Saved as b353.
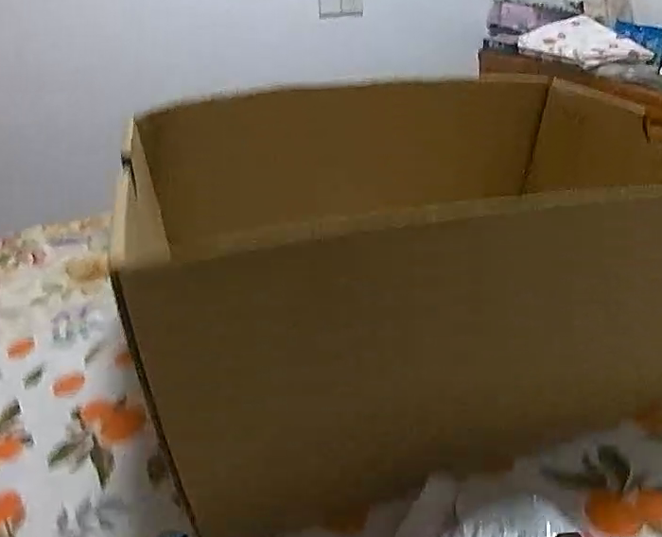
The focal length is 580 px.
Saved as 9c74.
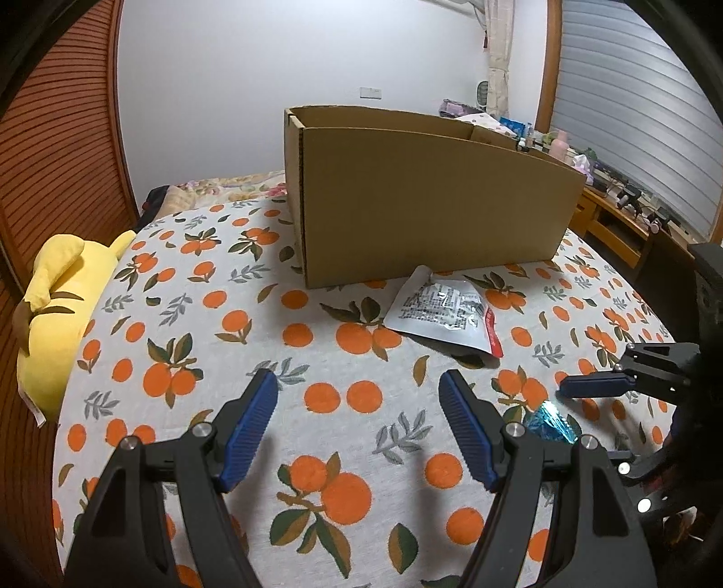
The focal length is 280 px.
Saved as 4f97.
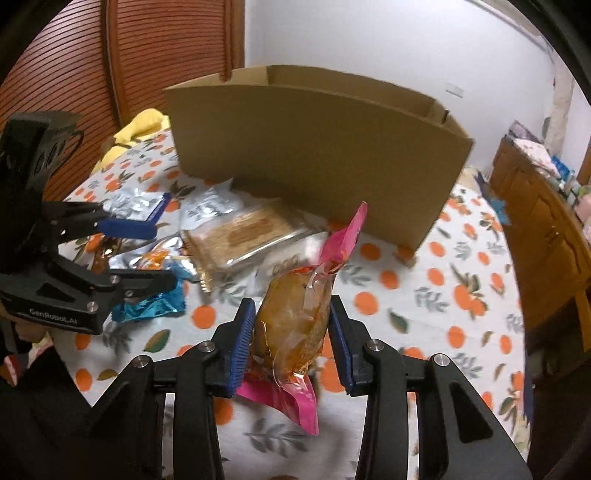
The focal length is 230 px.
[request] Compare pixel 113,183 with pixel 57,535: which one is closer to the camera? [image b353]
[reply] Pixel 57,535
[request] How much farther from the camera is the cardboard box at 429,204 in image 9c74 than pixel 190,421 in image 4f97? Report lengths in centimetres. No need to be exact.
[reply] 15 centimetres
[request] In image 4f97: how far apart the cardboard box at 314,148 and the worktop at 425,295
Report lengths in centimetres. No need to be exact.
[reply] 16 centimetres
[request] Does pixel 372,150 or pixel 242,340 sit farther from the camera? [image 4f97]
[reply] Pixel 372,150
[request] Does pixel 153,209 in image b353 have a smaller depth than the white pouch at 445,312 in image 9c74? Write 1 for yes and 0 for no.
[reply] 0
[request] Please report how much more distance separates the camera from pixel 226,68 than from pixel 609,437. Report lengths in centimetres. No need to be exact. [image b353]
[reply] 172 centimetres
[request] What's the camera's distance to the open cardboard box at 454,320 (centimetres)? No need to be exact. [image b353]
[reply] 18 centimetres
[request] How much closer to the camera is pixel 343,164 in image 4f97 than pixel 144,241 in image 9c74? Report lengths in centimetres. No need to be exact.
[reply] 9 centimetres
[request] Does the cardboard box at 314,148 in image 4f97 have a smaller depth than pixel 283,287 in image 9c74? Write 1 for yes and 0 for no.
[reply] 1
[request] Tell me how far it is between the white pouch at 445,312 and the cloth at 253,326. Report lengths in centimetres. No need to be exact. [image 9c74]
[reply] 13 centimetres
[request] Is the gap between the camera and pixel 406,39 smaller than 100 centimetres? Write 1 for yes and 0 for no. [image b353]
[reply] 0
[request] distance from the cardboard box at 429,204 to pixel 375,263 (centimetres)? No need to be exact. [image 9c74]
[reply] 6 centimetres
